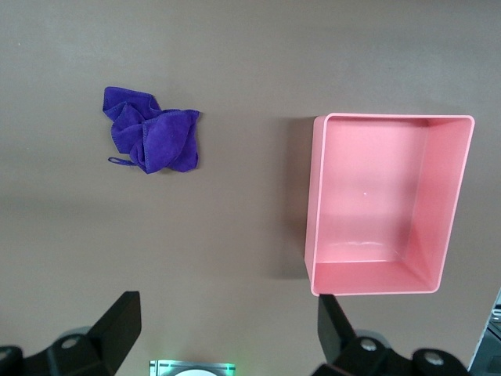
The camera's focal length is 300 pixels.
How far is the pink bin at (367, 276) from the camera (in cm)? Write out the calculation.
True span ≈ 33.2 cm
Edge pixels: (382, 293), (394, 115)
Span in the image = √((394 − 382)² + (293 − 115)²) = 178 px
Distance = focal length × true span / span in the image = 300 × 33.2 / 178 = 56.0 cm
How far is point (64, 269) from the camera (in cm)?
61.4
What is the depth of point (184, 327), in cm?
67.1
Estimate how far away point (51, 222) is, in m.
0.584
